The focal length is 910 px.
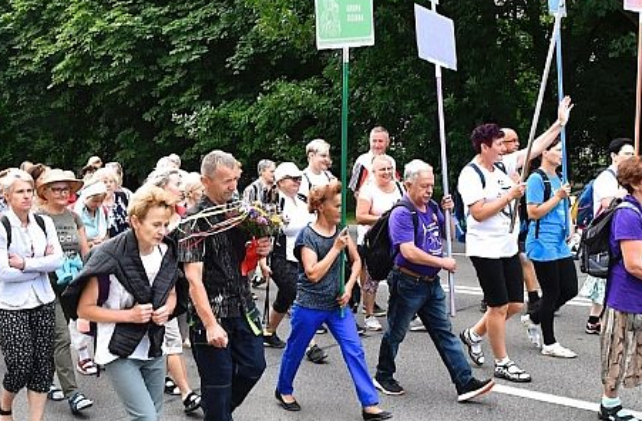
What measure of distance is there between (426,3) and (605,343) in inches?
527

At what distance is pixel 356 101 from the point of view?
19.3 m

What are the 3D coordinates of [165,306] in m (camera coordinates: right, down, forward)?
(-0.77, 0.48, 4.53)

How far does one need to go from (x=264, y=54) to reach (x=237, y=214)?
17.6 meters

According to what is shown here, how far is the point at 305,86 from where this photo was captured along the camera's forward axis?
20.3 metres

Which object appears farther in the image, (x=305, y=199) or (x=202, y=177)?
(x=305, y=199)

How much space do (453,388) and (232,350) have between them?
6.58 ft

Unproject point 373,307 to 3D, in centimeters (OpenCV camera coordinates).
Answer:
(51, 95, 895)

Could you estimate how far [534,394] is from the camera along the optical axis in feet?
20.6

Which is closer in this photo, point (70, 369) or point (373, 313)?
point (70, 369)

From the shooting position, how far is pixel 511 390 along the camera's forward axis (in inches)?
252

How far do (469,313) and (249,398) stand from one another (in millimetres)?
3433

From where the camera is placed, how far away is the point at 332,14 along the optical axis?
7094mm

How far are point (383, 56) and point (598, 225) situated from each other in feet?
44.1

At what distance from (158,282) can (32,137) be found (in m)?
26.5

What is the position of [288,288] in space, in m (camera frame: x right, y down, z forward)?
(-0.27, 0.65, 7.67)

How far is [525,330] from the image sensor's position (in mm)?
8219

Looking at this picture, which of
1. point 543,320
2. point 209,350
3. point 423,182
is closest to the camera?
point 209,350

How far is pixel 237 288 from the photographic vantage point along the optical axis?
519 cm

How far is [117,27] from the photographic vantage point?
22.2m

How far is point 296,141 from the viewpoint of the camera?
20.9 meters

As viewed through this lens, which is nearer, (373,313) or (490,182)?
(490,182)

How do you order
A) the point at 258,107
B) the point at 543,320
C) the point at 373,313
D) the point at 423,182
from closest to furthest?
the point at 423,182, the point at 543,320, the point at 373,313, the point at 258,107
